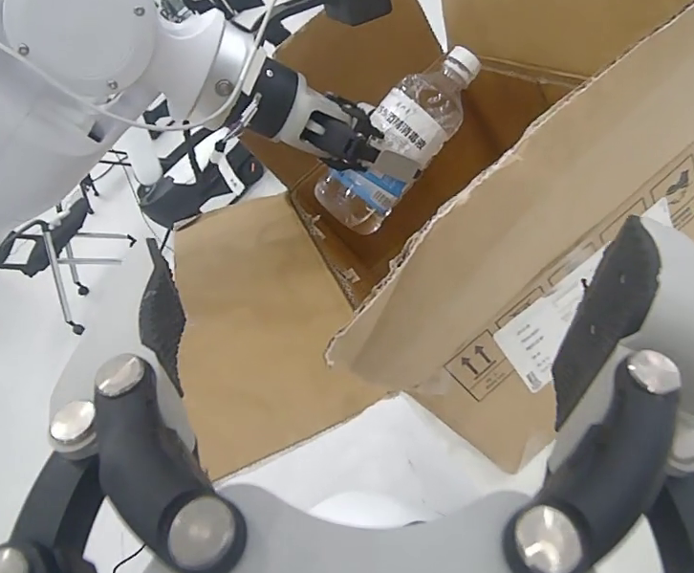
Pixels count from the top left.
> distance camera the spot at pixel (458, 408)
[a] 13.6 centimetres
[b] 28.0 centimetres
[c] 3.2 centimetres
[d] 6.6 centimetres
[b]
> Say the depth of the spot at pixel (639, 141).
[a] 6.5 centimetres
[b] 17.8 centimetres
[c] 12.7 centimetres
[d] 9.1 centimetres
[b]
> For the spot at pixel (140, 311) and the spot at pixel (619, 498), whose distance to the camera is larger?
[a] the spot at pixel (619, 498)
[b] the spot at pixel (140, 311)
[b]
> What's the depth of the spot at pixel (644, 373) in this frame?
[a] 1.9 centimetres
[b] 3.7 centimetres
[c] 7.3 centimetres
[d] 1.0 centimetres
[c]
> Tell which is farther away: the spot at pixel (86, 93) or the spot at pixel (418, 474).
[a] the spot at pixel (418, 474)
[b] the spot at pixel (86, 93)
[a]
